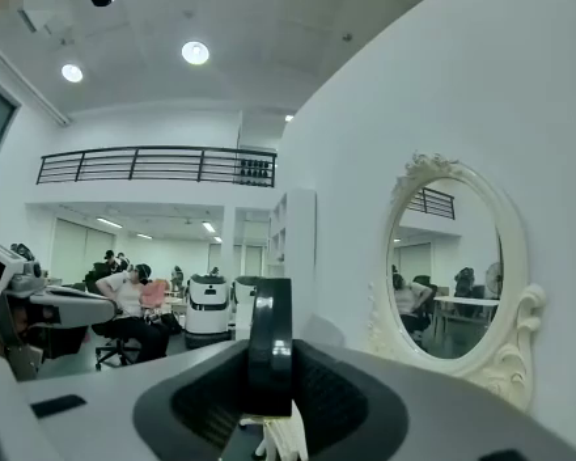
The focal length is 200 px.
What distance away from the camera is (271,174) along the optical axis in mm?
4237

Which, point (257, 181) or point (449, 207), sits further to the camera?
point (257, 181)

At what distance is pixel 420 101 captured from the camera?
625 millimetres

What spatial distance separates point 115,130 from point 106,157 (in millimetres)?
901

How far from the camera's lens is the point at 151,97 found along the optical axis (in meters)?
3.708

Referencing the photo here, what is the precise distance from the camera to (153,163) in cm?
369.2

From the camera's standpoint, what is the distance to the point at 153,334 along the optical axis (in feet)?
5.402

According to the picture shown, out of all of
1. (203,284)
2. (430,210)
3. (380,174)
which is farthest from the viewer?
(203,284)

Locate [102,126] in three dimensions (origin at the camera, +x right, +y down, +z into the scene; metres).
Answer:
(-4.759, -2.868, 3.604)

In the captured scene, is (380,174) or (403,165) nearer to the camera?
(403,165)

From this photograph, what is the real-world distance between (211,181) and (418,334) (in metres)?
4.024

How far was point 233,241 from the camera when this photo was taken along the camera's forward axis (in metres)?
3.652

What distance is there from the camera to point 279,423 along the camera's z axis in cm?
47.1

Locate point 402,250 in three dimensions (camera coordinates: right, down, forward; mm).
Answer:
(446, 73, 714)

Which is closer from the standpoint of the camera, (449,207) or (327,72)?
(449,207)

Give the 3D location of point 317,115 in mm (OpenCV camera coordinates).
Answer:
(300, -1123, 1807)

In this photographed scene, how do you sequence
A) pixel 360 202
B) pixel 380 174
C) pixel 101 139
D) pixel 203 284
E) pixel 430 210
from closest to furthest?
pixel 430 210
pixel 380 174
pixel 360 202
pixel 203 284
pixel 101 139

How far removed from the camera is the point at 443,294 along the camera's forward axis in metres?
0.519

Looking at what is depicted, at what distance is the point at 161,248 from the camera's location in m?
6.270

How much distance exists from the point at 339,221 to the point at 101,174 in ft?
17.121

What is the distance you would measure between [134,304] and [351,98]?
9.137 ft

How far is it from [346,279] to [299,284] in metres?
0.518

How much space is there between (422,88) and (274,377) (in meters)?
0.974
